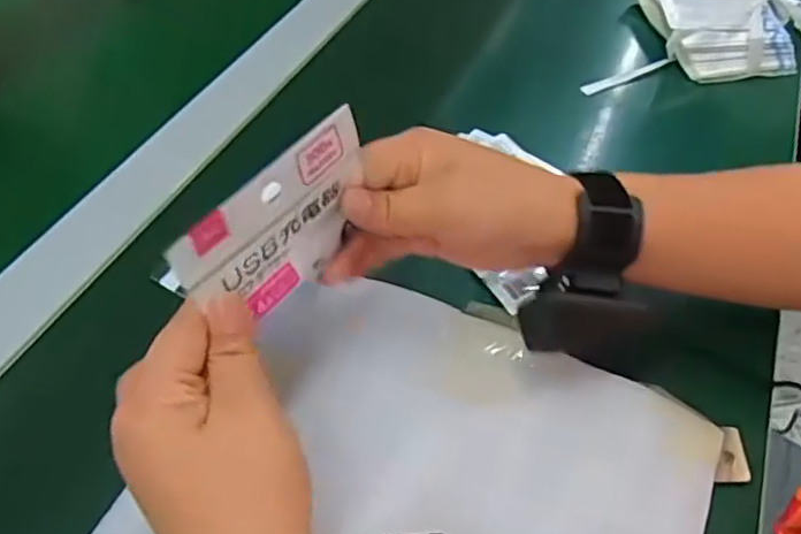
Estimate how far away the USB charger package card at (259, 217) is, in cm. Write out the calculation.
Opposite edges: (161, 285), (356, 128)
True size ≈ 10.7 cm
Size in the image = sqrt((356 - 161)^2 + (285 - 128)^2) = 250 px
Focal length ≈ 680 px
Distance from the camera = focal length * true size / size in the image = 680 * 10.7 / 250 = 29.1 cm
